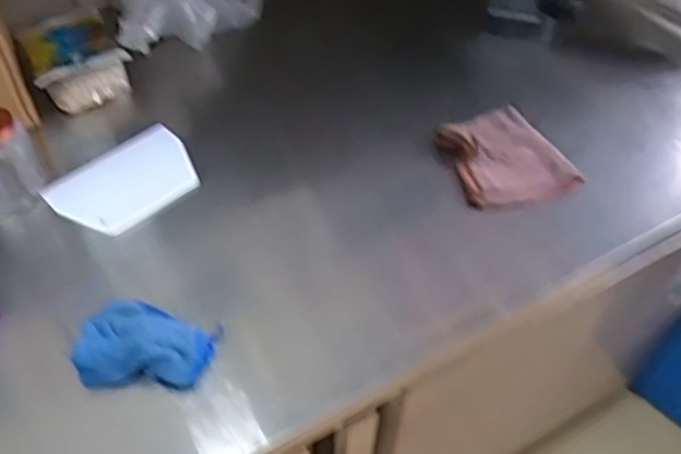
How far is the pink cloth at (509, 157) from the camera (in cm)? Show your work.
Edges: (463, 196), (573, 163)
Real size ≈ 14.5 cm
Size in the image = √((573 − 463)² + (196 − 163)²) = 115 px
Focal length ≈ 680 px
Distance = focal length × real size / size in the image = 680 × 14.5 / 115 = 85.7 cm
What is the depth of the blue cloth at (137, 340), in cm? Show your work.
Edges: (73, 346), (216, 349)
Real size ≈ 14.8 cm
Size in the image = √((216 − 73)² + (349 − 346)²) = 143 px
Distance = focal length × real size / size in the image = 680 × 14.8 / 143 = 70.4 cm
